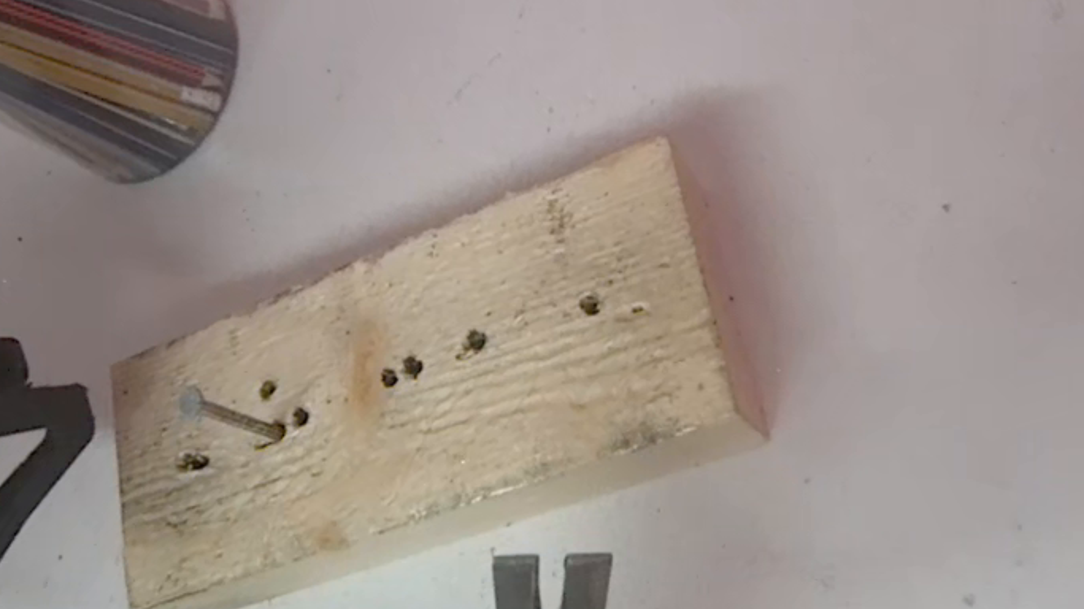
Need depth of the wooden block from the camera. Measure in meters. No need to be exact.

0.31 meters

width of the wooden block in meters? No need to be exact.

0.08 meters

